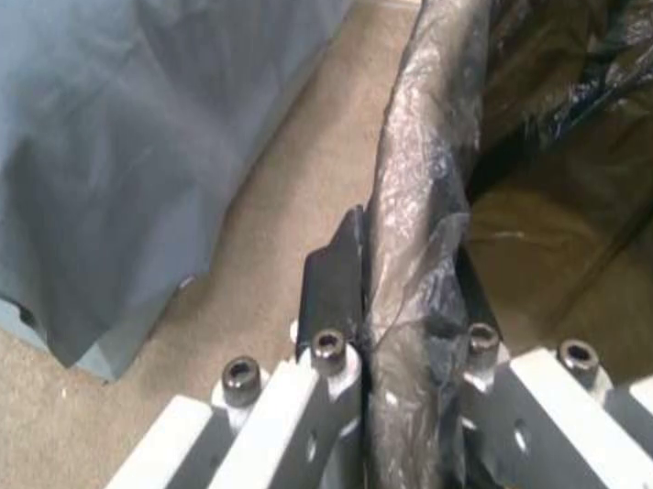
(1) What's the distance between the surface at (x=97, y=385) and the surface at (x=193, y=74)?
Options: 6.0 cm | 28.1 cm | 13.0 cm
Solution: 28.1 cm
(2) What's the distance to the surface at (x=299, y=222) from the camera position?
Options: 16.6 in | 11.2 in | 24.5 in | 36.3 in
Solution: 24.5 in
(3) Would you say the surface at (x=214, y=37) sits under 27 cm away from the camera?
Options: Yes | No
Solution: No
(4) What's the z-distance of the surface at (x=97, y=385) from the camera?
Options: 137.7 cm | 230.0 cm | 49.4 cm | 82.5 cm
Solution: 49.4 cm
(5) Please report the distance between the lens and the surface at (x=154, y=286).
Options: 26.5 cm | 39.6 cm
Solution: 39.6 cm
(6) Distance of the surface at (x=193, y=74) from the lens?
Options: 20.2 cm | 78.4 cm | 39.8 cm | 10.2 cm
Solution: 39.8 cm
